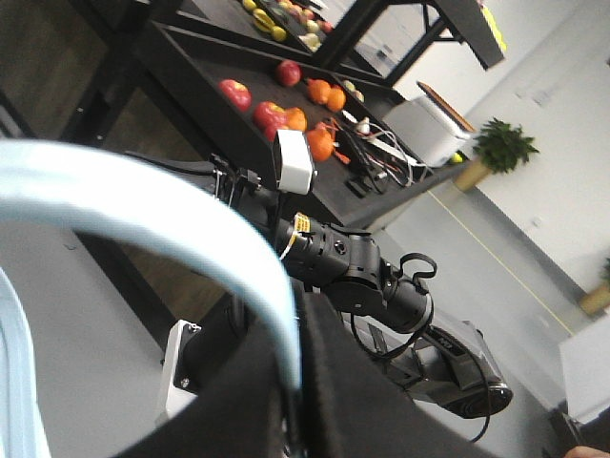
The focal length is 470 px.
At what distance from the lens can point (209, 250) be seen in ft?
0.258

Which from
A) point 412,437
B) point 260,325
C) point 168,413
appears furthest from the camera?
point 168,413

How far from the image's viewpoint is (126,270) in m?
1.533

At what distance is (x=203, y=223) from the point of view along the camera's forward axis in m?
0.081

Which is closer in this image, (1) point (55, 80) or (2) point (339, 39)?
(1) point (55, 80)

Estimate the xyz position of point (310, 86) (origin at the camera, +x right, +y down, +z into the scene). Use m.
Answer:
(0.073, -0.513, 1.946)

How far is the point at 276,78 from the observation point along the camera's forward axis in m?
1.843

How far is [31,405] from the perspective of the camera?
31.4 centimetres

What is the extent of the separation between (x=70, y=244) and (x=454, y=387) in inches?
54.88

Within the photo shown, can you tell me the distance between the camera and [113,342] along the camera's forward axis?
4.684ft

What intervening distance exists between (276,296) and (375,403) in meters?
0.029

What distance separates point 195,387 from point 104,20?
1.266 m

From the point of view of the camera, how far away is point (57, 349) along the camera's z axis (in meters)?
1.301

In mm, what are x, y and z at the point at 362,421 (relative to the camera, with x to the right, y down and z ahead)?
(10, 29, 66)

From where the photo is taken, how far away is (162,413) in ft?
1.197

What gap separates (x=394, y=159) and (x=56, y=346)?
1.444 m

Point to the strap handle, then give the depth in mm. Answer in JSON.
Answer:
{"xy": [144, 204], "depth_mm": 75}
